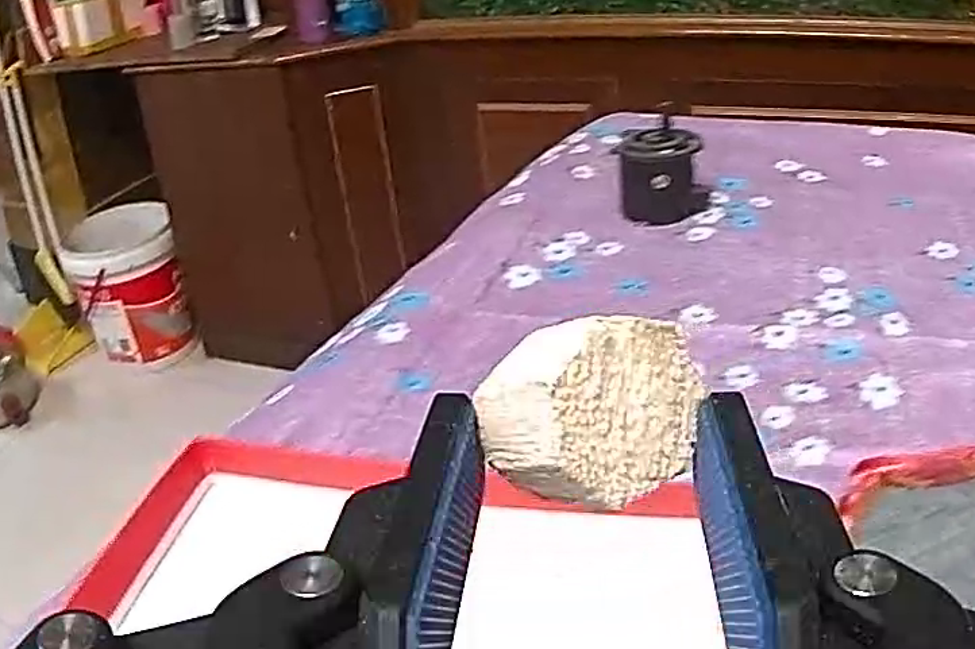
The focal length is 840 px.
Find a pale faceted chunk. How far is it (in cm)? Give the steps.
Pixel: (594, 412)
Edges: (588, 316), (588, 508)
Size in the image = 508 − 316 = 192 px
Real size ≈ 2.7 cm
Distance from the camera = focal length × real size / size in the image = 840 × 2.7 / 192 = 11.8 cm
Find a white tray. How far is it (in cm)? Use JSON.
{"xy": [250, 533], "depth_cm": 33.0}
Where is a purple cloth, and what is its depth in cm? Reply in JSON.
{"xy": [831, 236], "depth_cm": 60.2}
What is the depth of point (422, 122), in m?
1.647
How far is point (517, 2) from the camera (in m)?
1.558
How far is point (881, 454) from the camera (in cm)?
37.5
